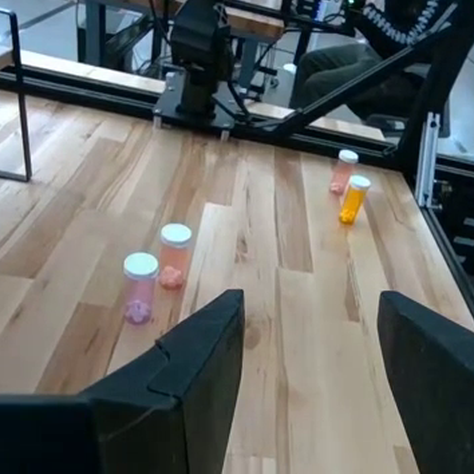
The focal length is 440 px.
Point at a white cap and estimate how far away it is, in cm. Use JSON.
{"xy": [141, 264], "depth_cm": 34.3}
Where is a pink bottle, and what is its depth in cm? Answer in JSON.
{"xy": [344, 168], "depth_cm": 62.1}
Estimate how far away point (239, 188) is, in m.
0.592
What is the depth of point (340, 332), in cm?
42.0
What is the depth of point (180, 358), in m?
0.069
